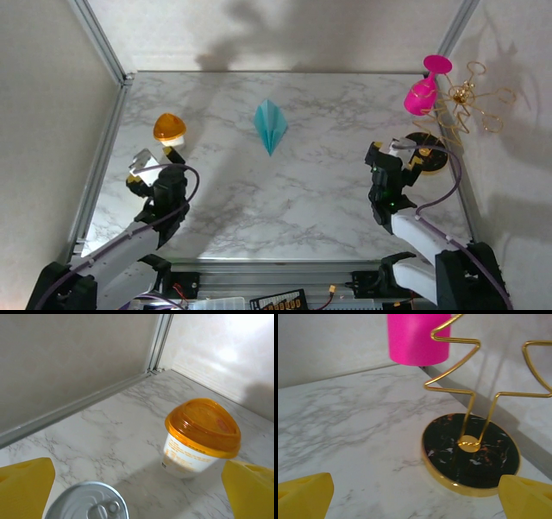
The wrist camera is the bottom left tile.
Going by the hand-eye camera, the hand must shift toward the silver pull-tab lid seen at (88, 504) down.
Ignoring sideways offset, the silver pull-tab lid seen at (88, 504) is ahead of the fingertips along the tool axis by 2.9 cm.
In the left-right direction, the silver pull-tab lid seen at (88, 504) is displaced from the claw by 4.8 cm left.
